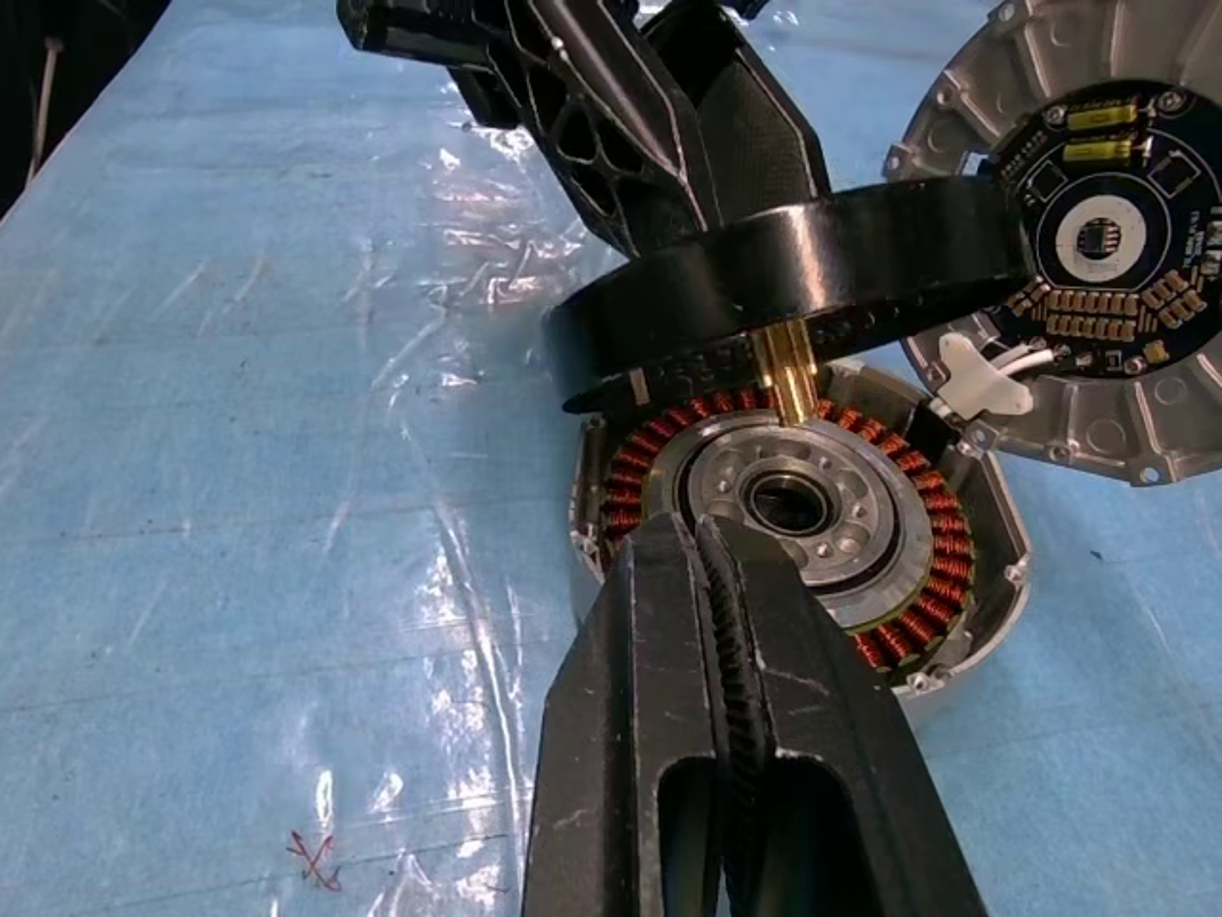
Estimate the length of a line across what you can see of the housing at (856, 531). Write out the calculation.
Physical size ≈ 9.4 cm
Edge pixels: (581, 447), (1026, 584)
Size in the image = √((1026 − 581)² + (584 − 447)²) = 466 px
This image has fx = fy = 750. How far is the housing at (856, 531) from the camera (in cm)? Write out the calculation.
Distance = focal length × physical size / size in the image = 750 × 9.4 / 466 = 15.1 cm
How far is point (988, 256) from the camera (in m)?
0.098
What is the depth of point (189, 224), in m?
0.285
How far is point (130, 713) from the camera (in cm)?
15.4
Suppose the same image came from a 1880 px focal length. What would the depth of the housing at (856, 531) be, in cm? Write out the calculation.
Distance = focal length × physical size / size in the image = 1880 × 9.4 / 466 = 37.9 cm
